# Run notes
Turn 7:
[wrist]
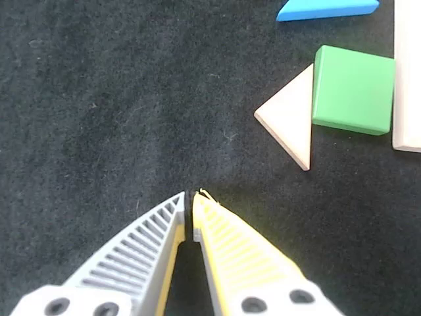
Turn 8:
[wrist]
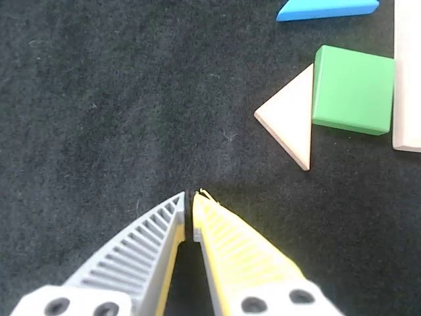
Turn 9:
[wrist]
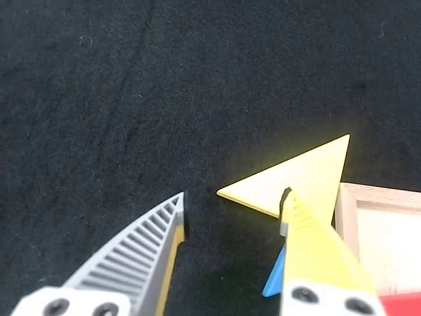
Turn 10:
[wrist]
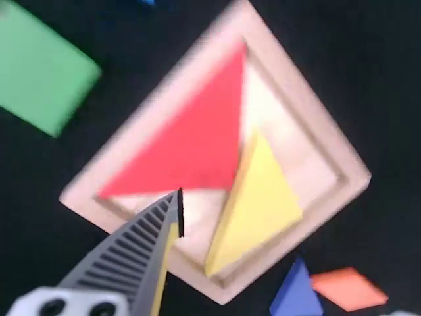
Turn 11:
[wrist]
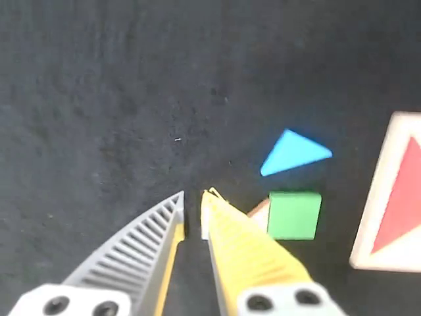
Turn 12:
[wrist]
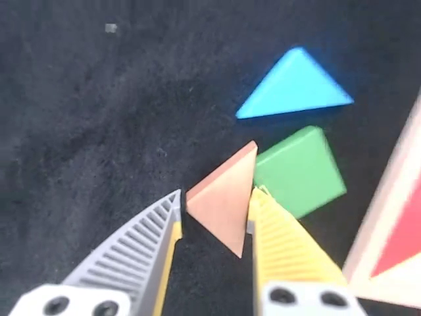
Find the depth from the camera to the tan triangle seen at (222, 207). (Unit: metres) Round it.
It's 0.12 m away.

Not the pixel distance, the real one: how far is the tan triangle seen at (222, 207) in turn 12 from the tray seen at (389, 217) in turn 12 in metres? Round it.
0.09 m or so.

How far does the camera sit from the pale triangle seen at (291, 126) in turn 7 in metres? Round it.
Approximately 0.14 m.

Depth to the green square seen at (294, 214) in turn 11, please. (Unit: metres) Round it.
The green square seen at (294, 214) in turn 11 sits about 0.21 m away.

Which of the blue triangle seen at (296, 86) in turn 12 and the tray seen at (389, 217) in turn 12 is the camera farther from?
The tray is the farther one.

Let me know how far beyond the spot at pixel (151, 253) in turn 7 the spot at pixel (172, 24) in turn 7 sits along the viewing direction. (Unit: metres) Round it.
0.05 m more distance.

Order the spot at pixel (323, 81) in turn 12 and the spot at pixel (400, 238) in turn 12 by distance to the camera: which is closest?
The spot at pixel (323, 81) in turn 12, by the look of it.

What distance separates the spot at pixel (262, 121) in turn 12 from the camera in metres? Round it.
I'd estimate 0.14 m.

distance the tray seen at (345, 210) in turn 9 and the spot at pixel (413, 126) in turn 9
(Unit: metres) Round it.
Close to 0.08 m.

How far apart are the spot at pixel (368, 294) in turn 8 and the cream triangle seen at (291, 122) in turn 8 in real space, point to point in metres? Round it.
It comes to 0.08 m.

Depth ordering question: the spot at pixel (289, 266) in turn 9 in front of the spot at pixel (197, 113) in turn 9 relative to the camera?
Yes

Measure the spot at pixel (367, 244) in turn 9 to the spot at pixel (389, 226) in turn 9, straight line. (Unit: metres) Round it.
I'd say 0.02 m.

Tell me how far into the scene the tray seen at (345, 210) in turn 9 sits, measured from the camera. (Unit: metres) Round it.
0.17 m or so.

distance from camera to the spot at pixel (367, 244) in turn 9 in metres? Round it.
Looks like 0.17 m.

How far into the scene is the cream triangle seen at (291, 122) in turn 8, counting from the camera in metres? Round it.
That's 0.14 m.

